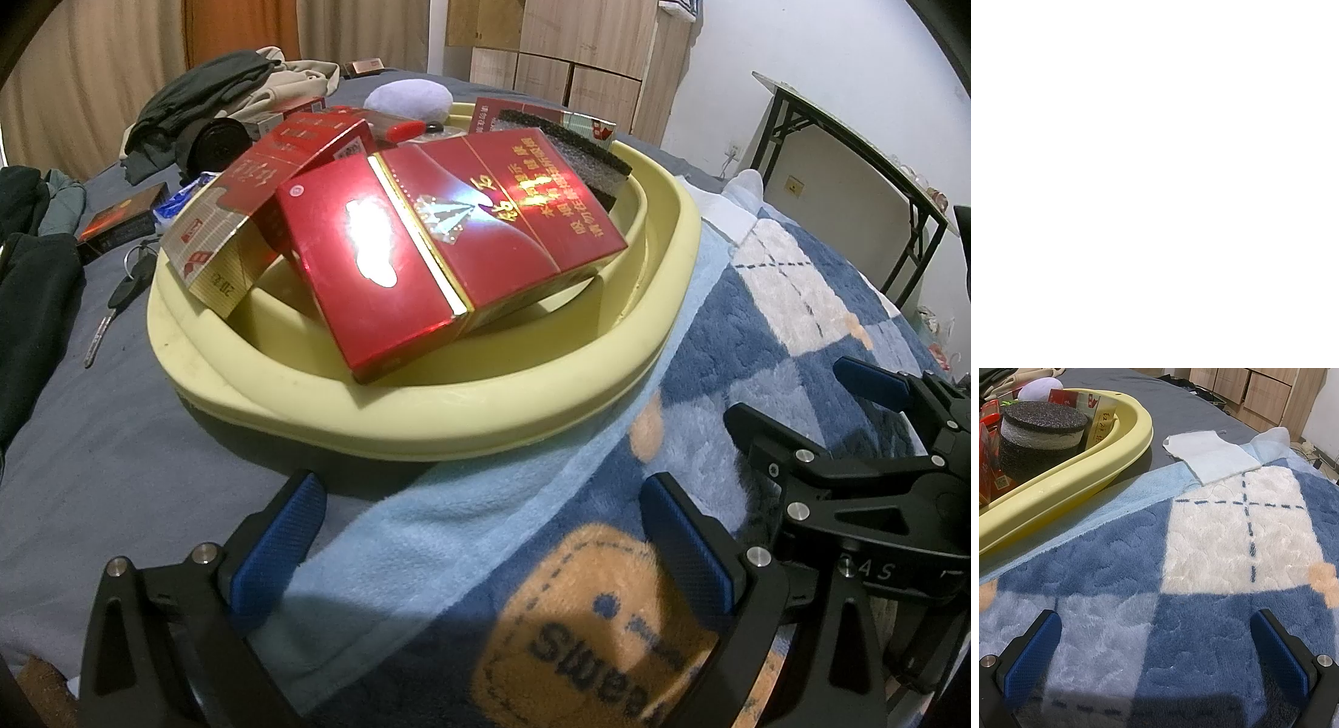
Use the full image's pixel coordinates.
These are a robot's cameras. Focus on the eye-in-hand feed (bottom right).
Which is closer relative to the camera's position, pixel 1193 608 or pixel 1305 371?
pixel 1193 608

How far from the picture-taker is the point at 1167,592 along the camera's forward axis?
18.6 cm

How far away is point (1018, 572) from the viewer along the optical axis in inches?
6.60

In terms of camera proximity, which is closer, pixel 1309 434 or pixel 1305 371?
pixel 1305 371

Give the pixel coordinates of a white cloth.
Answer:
(1209, 459)

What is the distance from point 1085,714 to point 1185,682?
2.82 inches

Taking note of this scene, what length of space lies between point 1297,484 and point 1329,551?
11.3cm

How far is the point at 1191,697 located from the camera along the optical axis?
0.137 m

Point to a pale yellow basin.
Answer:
(1063,485)

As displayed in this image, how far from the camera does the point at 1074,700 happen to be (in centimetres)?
12.9

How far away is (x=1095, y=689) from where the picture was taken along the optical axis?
0.137 metres

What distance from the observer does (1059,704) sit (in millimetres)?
125

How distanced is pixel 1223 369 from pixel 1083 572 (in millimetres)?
2027

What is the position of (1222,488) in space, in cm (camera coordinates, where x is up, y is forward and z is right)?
(6.9, 26.6, 7.4)

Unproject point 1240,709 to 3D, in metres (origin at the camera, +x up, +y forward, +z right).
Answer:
(-0.112, 0.130, 0.057)

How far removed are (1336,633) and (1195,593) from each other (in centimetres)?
14.1

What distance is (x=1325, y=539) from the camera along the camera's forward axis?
0.226m

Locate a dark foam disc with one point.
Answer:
[1041, 437]

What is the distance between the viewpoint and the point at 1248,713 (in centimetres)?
12.8

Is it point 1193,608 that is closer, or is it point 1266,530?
point 1193,608
